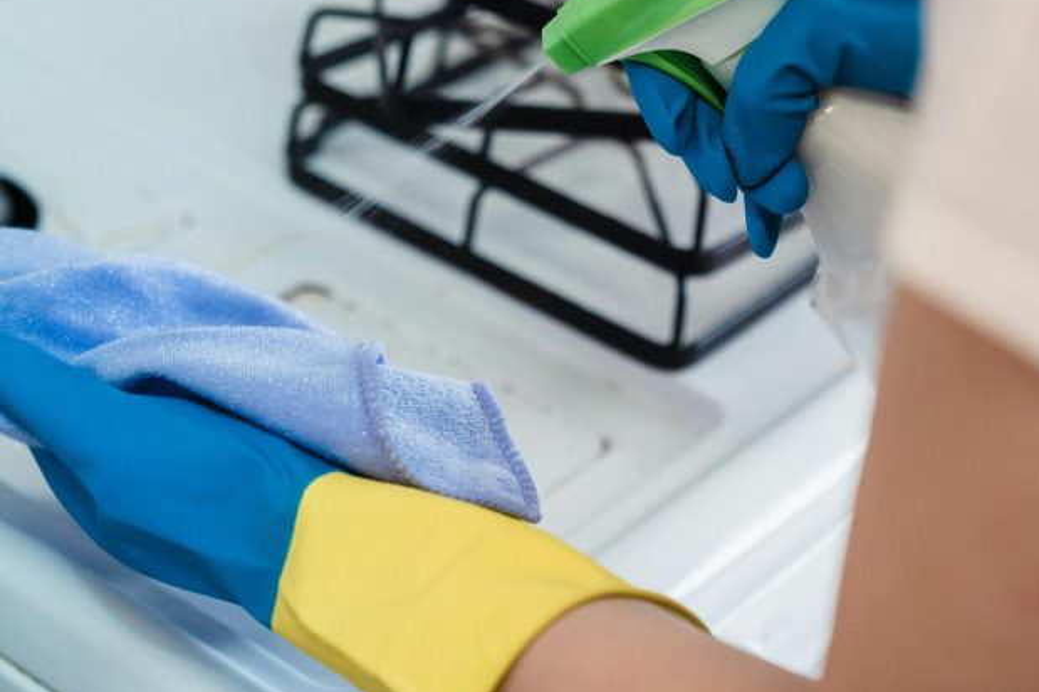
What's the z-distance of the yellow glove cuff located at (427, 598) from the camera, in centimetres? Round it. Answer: 103cm
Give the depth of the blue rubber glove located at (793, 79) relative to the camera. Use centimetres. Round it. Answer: 113cm
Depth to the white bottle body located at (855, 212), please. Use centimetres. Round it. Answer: 114cm
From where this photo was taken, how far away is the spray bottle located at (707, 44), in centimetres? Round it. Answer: 116cm
